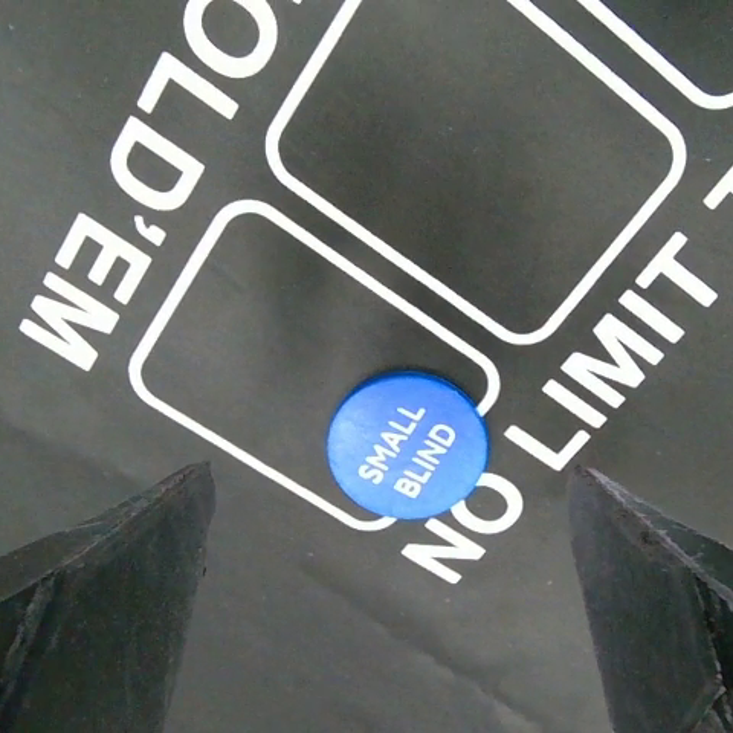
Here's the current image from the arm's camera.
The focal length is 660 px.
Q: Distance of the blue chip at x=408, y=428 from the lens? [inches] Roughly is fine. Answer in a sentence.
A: From the lens, the blue chip at x=408, y=428 is about 8 in away.
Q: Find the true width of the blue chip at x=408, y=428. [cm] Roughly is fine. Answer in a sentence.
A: From the image, the width of the blue chip at x=408, y=428 is estimated at 5 cm.
